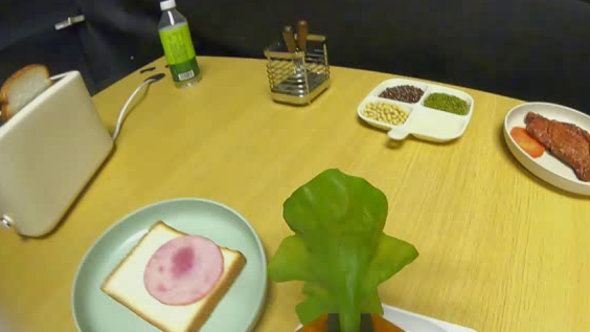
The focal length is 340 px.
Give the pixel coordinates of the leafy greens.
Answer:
(340,239)

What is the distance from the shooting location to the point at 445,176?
0.37m

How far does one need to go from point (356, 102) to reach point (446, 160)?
0.20 metres

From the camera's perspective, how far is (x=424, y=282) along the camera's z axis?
0.27 m

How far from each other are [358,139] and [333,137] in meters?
0.04

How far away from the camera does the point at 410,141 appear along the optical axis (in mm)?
435

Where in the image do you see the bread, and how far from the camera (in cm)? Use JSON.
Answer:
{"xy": [146, 304], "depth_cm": 26.4}

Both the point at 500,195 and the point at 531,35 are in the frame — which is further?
the point at 531,35

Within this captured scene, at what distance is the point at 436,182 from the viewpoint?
1.207ft

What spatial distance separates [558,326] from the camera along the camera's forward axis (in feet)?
0.65

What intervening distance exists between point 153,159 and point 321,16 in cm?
45.3

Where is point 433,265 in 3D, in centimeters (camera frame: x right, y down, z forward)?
(12.5, 10.5, 28.3)

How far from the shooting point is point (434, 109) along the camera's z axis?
0.47m

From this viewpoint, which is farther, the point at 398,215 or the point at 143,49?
the point at 143,49

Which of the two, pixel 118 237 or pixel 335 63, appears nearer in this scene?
pixel 118 237

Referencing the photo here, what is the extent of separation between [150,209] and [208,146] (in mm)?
171

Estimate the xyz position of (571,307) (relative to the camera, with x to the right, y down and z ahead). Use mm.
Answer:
(243, 146, 208)

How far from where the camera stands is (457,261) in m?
0.28

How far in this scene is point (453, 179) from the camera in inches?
14.43
